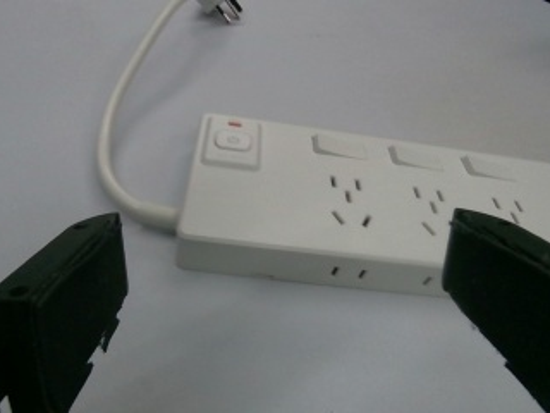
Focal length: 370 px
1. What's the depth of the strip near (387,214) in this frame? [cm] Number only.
18.1
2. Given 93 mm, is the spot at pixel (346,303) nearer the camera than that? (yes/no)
no
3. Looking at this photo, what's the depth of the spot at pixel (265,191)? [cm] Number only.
17.5
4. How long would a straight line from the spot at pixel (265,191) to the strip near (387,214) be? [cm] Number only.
5.9
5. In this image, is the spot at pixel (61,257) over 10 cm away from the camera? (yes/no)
no
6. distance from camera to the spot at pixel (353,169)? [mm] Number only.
197
